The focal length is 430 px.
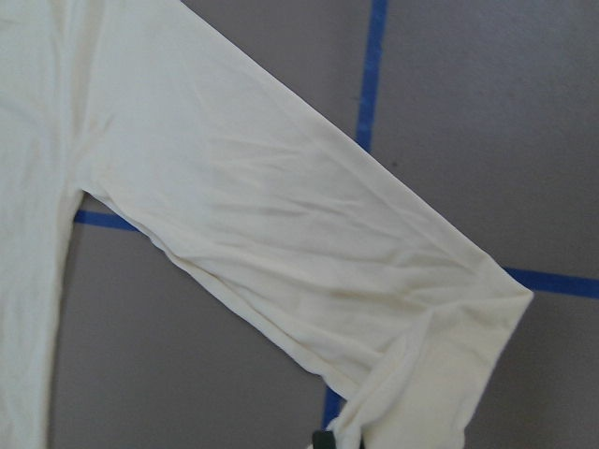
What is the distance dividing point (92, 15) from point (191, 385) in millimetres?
282

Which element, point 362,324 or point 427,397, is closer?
point 427,397

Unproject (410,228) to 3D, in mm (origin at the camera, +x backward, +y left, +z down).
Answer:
(-257, -65, 3)

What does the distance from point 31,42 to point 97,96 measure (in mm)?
92

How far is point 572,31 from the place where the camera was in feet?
0.779

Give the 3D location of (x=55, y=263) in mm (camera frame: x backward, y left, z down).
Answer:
(-328, 186, 31)

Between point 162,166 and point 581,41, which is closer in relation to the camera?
point 581,41

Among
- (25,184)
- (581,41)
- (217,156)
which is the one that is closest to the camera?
(581,41)

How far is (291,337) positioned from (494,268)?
127mm

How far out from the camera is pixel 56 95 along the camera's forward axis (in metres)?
0.335

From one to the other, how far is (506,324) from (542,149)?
98 mm

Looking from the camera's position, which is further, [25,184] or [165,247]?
[25,184]

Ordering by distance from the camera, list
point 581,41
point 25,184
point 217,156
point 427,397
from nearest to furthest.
1. point 427,397
2. point 581,41
3. point 217,156
4. point 25,184

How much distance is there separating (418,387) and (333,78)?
7.41 inches

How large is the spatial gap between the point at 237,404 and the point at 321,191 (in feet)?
0.489

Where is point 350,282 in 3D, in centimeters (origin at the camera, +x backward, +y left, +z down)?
(-26.5, -3.1, 3.6)

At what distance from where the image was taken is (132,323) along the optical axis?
309 millimetres

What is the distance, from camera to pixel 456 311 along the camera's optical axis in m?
0.225

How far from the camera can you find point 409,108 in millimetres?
261

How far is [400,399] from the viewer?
0.643 feet

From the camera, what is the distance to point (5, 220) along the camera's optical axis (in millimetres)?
344

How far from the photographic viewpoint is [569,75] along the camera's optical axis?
0.777 feet

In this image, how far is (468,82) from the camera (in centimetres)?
25.2
